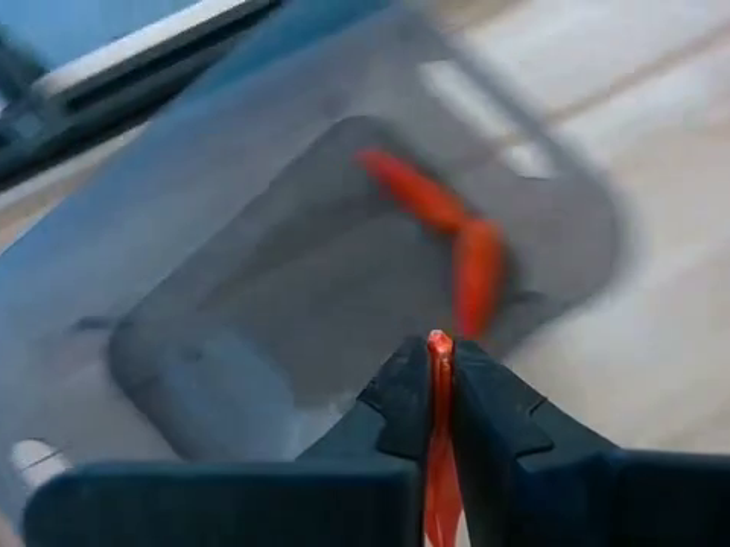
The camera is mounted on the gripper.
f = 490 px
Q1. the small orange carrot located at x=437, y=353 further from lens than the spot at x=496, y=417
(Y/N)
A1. Y

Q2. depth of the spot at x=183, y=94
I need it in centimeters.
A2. approximately 24.6cm

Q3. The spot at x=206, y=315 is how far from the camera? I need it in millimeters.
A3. approximately 231mm

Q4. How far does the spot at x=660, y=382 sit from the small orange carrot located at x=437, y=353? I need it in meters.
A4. approximately 0.175m

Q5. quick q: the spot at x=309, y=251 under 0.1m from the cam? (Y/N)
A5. N

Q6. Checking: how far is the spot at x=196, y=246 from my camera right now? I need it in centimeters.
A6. approximately 23.5cm

